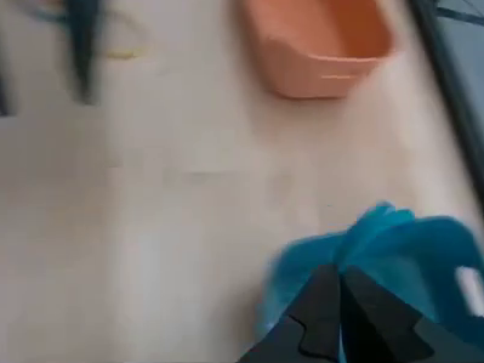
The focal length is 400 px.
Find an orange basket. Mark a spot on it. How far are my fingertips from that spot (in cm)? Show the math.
Where the fingertips would meet: pixel (340, 279), depth ≈ 10.9 cm
Orange basket: pixel (320, 34), depth ≈ 35.8 cm
Forward = object depth - fingertip depth = 35.8 - 10.9 = 24.9 cm
Right of the fingertips ≈ 0.7 cm
Down from the fingertips ≈ -18.1 cm
Total distance = sqrt(forward^2 + right^2 + down^2) = sqrt(24.9^2 + 0.7^2 + (-18.1)^2) = 30.8 cm
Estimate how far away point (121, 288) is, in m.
0.222
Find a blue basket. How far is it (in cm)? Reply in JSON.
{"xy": [410, 251], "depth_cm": 28.6}
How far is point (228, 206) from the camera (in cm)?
26.5
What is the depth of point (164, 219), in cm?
24.6
